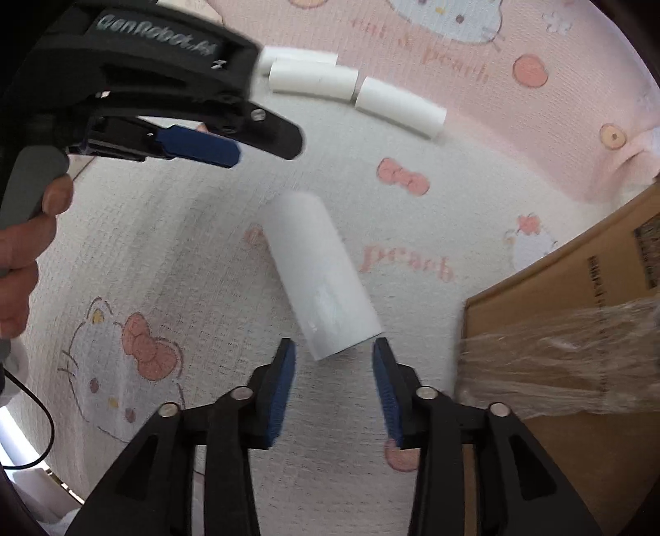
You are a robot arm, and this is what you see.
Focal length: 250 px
Less than 60 centimetres between the lens and the spot at (400,67)?
1: Yes 2: No

1: Yes

Less than 10 centimetres between the lens and the spot at (144,198)?
1: Yes 2: No

2: No

Less than 50 centimetres between the lens and the spot at (397,94)?
1: Yes 2: No

1: Yes

Less than 33 centimetres between the lens and the spot at (267,349)?
1: Yes 2: No

1: Yes

Less than 50 centimetres between the lens and the spot at (228,175)?
1: Yes 2: No

1: Yes

Less than 30 centimetres between the lens and the spot at (463,364)?
1: No 2: Yes

2: Yes

How far does the spot at (133,284) lie from the point of view of this shot?
1: 17 centimetres 2: 25 centimetres

1: 17 centimetres

